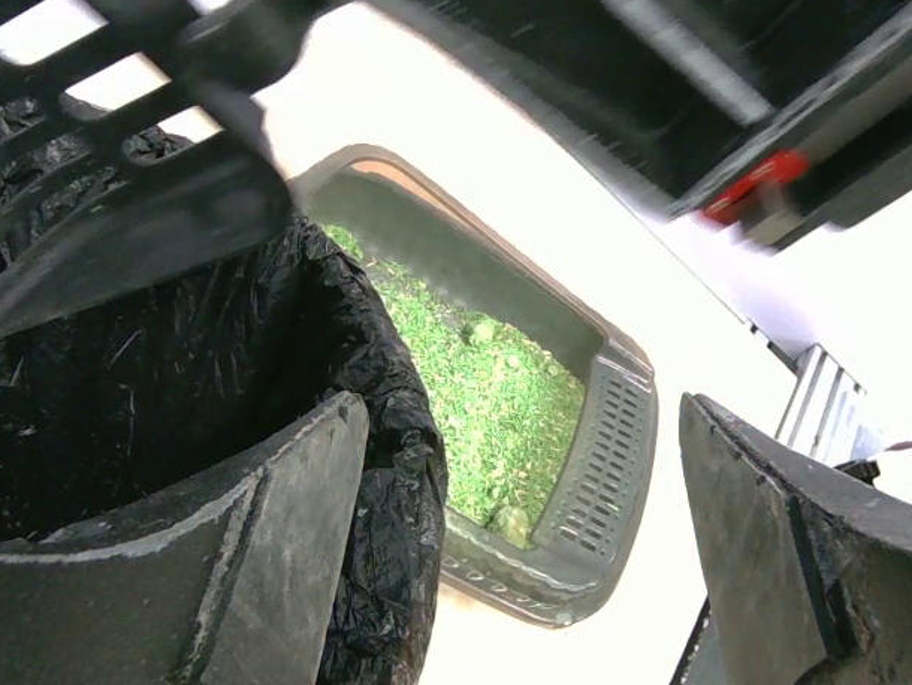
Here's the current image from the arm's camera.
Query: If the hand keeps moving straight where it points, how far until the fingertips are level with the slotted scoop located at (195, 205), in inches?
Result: 1.4
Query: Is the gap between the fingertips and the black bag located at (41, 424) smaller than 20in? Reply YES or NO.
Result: YES.
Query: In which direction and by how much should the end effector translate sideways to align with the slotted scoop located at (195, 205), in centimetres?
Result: 7.6 left
